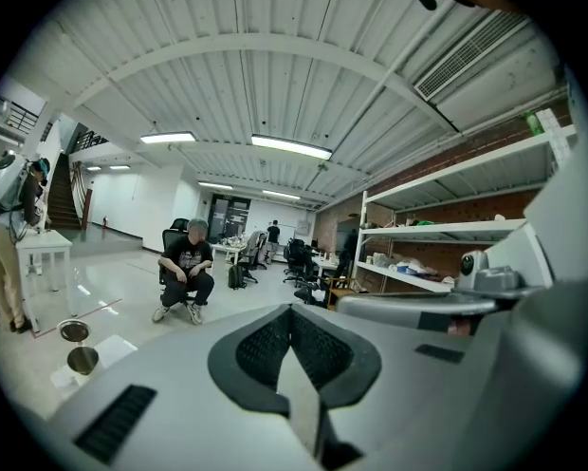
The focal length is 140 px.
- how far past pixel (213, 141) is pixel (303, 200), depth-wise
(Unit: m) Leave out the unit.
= 2.65
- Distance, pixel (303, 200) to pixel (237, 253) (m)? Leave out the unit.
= 3.12
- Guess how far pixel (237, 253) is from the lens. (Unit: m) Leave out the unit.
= 2.72
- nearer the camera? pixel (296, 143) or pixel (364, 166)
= pixel (296, 143)
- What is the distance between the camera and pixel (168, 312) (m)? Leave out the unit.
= 1.24
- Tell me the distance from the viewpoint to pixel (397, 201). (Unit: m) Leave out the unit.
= 1.52
